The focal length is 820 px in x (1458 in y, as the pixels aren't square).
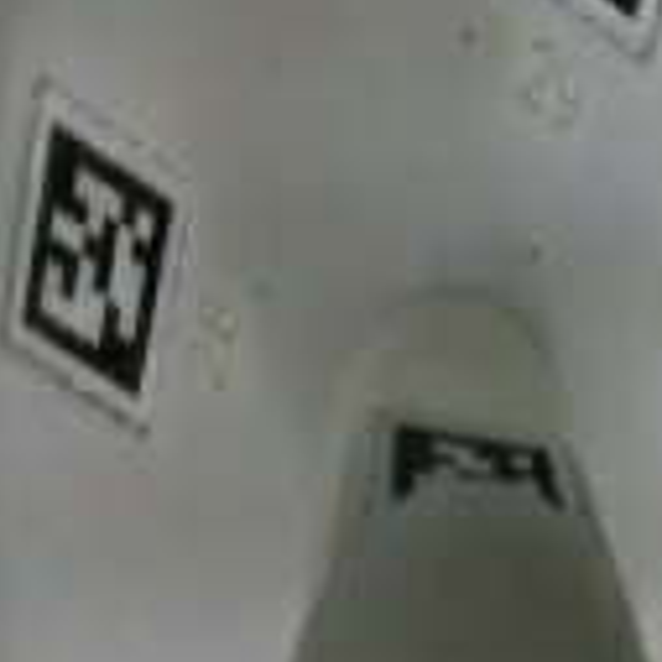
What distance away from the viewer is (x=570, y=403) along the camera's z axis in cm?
13.7

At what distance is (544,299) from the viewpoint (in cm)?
13.5

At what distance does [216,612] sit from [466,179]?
6.2 cm

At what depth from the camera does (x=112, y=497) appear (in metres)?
0.148

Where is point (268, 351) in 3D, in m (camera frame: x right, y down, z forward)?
(-0.011, 0.002, 0.142)

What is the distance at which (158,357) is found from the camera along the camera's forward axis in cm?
14.4

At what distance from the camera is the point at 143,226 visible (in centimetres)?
14.1

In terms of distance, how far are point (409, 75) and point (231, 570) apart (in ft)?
0.190

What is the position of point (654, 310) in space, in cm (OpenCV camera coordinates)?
(5.4, -0.2, 13.3)

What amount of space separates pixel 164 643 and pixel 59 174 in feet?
0.161

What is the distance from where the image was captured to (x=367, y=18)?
0.435ft

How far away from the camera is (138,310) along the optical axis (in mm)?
143

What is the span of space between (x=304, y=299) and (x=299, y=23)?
0.025m

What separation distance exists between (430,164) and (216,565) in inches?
2.16

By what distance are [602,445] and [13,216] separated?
0.331ft

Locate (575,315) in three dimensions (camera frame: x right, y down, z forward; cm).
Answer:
(4.1, -0.2, 13.5)

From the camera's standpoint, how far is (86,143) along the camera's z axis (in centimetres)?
14.0

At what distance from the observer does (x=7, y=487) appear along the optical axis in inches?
5.88
